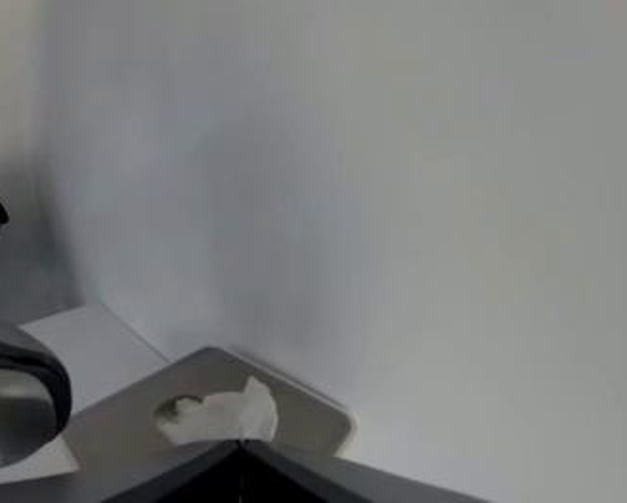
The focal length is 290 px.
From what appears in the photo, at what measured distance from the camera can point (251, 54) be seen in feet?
0.59

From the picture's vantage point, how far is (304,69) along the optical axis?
16.4 cm

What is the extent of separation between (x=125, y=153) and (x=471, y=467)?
42.9cm

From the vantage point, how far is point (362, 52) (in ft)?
0.48

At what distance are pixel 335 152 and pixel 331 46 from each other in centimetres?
6.1

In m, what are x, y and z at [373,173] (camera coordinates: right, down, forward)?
(0.032, -0.041, 0.156)

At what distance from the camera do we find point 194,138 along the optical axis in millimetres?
223

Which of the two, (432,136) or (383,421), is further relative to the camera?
(383,421)

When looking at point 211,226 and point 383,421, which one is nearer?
point 383,421

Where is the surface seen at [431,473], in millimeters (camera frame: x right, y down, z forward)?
(87, 142, 160)

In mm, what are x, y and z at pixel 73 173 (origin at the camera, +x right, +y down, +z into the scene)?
(-413, -159, 402)

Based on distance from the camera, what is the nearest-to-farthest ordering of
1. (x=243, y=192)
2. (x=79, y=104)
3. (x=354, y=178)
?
1. (x=354, y=178)
2. (x=243, y=192)
3. (x=79, y=104)

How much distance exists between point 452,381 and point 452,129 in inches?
5.00

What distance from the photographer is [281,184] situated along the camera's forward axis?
18.7 centimetres

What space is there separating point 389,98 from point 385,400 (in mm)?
172

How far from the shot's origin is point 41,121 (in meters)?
0.50

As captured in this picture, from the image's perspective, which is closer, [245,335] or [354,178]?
[354,178]

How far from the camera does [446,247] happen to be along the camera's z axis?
0.470 ft

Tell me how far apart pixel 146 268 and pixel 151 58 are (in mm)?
232

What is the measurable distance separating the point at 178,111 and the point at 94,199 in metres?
0.26

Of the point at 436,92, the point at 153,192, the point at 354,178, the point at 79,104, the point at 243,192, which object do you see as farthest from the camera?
the point at 79,104

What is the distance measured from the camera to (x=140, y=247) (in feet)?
1.00

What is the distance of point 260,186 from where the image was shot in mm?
196
